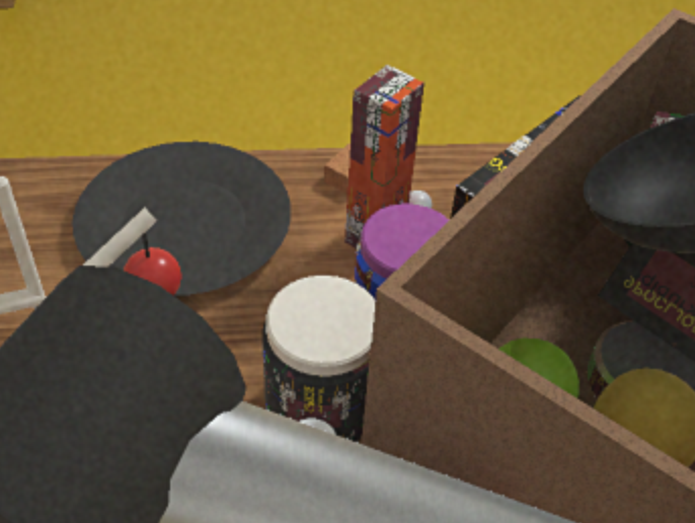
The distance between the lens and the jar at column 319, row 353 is six hundred twenty-seven millimetres.
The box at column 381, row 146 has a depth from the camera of seven hundred forty-three millimetres.
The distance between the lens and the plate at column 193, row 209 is eight hundred seventy-three millimetres.
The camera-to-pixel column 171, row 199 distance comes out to eight hundred eighty-one millimetres.
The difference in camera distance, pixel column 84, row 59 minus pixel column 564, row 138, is one thousand nine hundred eight millimetres.
